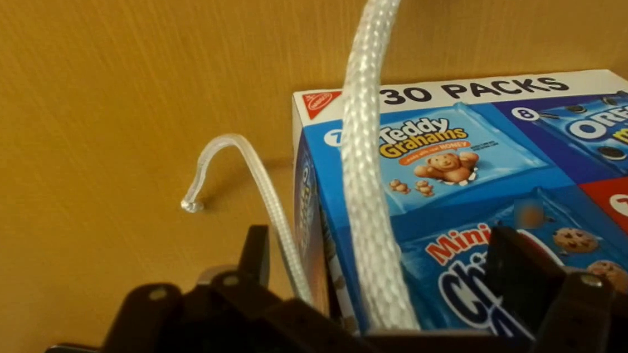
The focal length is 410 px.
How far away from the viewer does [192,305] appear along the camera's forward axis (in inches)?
4.34

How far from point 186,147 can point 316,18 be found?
0.410 feet

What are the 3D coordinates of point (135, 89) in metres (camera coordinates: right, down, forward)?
(-0.112, -0.054, 0.254)

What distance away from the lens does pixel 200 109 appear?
10.61 inches

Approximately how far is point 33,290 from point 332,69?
1.085 ft

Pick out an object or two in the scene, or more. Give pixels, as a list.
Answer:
- thinner white rope (265,181)
- box wall (447,201)

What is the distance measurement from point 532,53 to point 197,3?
0.221 metres

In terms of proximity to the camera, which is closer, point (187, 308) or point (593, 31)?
point (187, 308)

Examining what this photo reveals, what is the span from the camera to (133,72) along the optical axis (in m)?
0.246

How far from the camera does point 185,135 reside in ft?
0.919

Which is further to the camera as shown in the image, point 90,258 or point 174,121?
point 90,258

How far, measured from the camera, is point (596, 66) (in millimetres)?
301

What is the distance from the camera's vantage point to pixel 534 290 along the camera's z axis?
0.130 meters

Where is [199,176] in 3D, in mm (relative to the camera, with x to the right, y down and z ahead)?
(-83, 0, 294)

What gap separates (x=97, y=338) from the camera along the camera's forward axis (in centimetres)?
42.6

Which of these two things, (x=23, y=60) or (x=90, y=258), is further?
(x=90, y=258)

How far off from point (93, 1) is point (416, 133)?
0.189m

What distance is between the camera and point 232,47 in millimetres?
246
